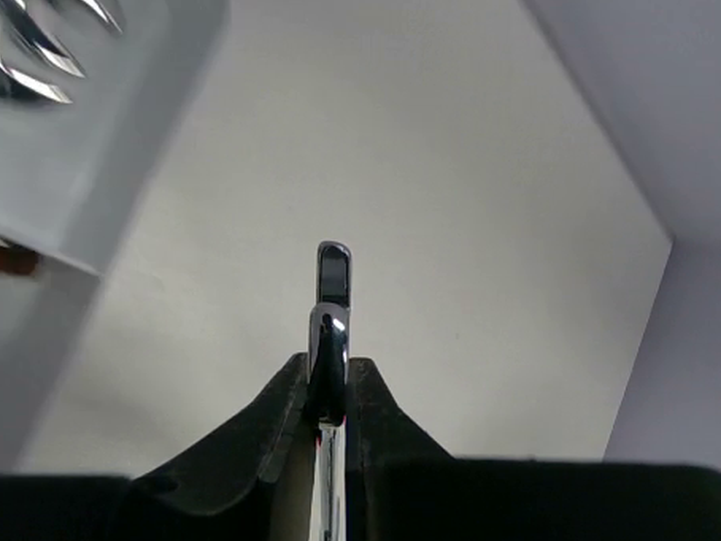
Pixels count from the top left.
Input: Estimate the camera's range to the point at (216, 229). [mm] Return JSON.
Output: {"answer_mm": 258}
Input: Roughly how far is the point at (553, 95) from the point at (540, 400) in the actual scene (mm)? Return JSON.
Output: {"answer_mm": 281}
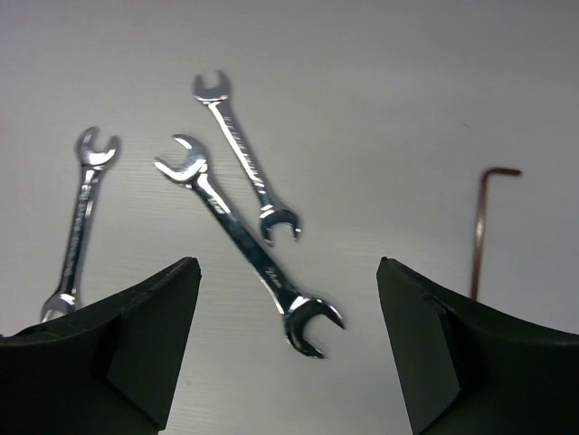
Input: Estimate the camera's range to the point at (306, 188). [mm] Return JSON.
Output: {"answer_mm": 304}
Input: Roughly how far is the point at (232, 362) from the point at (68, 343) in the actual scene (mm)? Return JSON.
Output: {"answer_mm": 247}
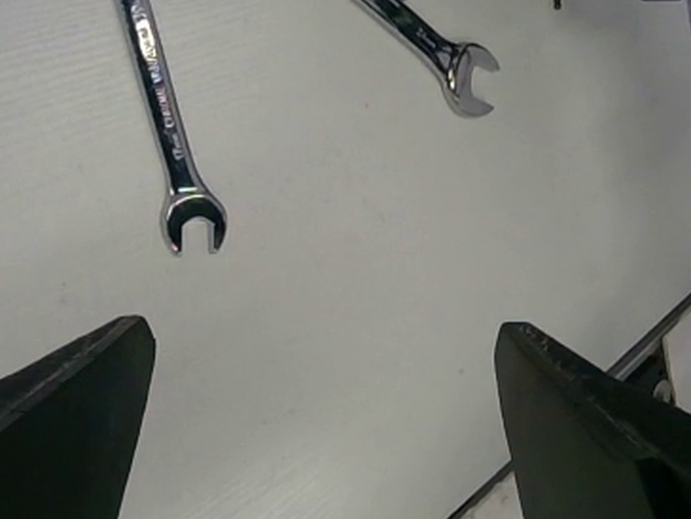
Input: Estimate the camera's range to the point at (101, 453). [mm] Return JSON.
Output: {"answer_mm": 122}
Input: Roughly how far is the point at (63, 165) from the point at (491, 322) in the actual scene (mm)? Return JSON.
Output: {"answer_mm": 310}
